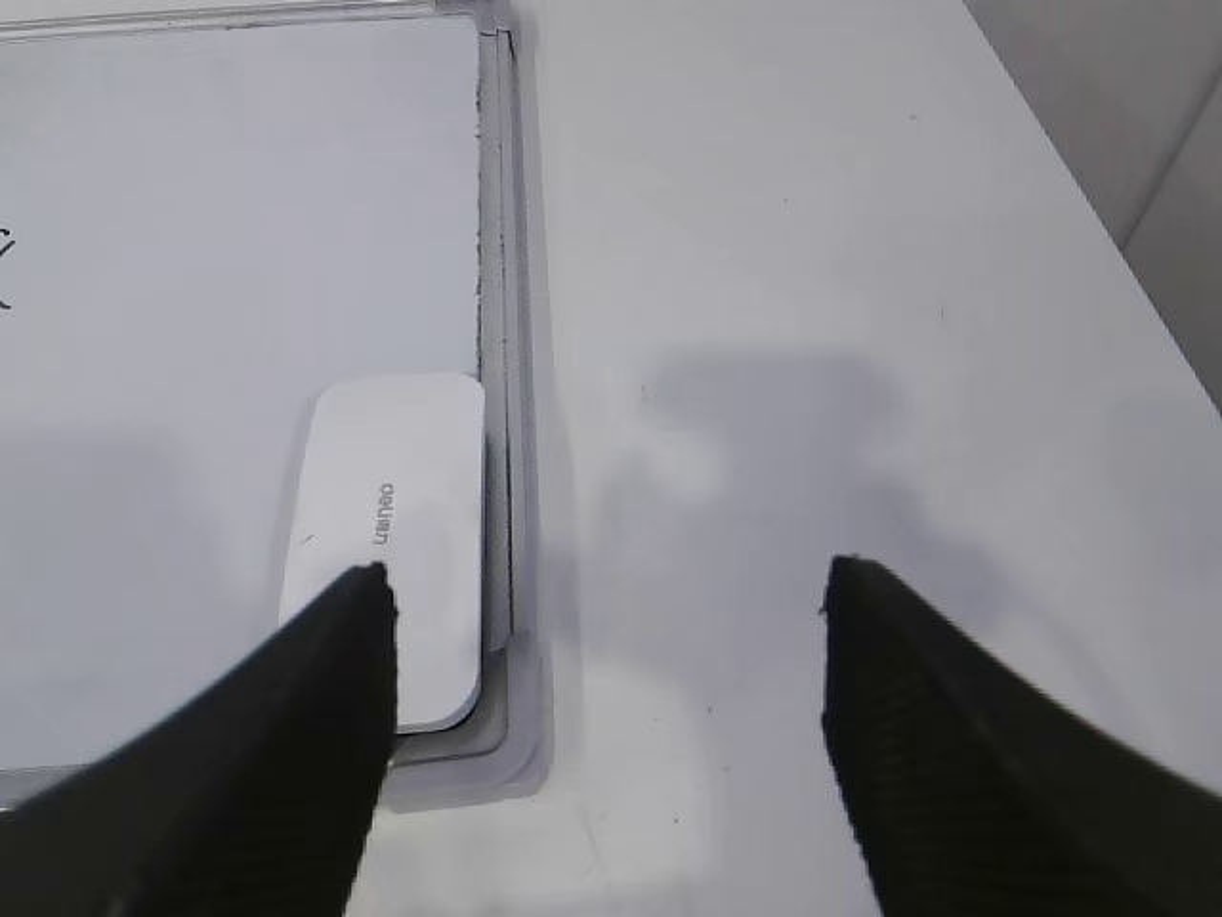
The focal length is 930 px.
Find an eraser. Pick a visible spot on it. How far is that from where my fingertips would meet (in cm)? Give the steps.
Where the fingertips would meet: pixel (606, 620), depth ≈ 12.1 cm
Eraser: pixel (388, 545), depth ≈ 29.8 cm
Ahead = object depth − fingertip depth = 29.8 − 12.1 = 17.7 cm
Right of the fingertips ≈ -7.1 cm
Down from the fingertips ≈ 1.3 cm
Distance = √(ahead² + right² + down²) = √(17.7² + (-7.1)² + 1.3²) = 19.1 cm
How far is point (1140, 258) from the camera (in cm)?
49.9
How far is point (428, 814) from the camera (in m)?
0.280
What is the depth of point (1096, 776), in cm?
7.4
